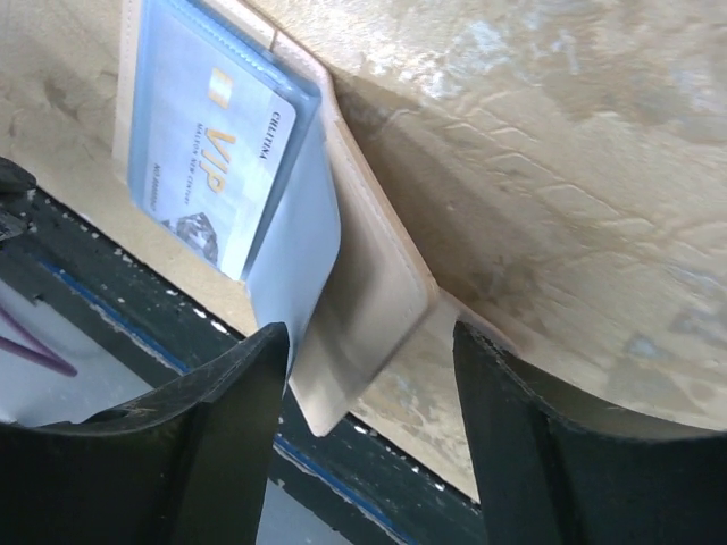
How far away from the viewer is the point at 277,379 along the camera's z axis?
13.5 centimetres

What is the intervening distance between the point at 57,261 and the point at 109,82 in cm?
16.2

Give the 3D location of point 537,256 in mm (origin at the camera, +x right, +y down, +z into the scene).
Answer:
(49, -7, 133)

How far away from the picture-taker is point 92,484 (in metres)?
0.052

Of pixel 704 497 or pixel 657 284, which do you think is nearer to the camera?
pixel 704 497

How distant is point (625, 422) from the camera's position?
0.227 ft

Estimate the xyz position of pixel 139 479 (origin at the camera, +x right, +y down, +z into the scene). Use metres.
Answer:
(-0.030, 0.026, 0.057)

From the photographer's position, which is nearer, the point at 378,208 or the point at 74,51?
the point at 378,208

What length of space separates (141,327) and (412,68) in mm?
239

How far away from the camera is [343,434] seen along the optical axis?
233mm

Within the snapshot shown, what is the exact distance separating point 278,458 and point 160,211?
0.167 m

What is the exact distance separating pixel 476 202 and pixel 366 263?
0.041 meters

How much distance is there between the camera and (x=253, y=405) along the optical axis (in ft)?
0.357

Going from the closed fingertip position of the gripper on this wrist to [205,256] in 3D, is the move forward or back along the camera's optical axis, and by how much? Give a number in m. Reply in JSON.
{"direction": "forward", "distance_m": 0.040}

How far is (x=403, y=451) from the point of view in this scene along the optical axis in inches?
8.67

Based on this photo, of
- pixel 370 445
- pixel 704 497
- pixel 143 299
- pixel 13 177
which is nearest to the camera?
pixel 704 497

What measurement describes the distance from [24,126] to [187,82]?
15.0cm

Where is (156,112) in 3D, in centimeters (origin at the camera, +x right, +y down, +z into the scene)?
(-7.8, -6.0, 15.9)

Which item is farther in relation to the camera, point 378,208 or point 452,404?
point 452,404

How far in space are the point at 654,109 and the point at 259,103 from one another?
106mm

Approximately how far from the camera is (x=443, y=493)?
8.60 inches

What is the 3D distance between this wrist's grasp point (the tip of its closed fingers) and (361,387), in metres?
0.021

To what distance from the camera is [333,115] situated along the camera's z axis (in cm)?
12.5

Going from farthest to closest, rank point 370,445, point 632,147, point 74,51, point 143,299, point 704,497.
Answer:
point 143,299
point 370,445
point 74,51
point 632,147
point 704,497

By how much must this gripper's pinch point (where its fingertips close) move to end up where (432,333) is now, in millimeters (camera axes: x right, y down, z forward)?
(24, 2, 20)

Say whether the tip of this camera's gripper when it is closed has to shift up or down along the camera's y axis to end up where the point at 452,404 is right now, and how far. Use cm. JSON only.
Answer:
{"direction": "down", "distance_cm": 3.4}

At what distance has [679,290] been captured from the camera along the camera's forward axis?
0.119 metres
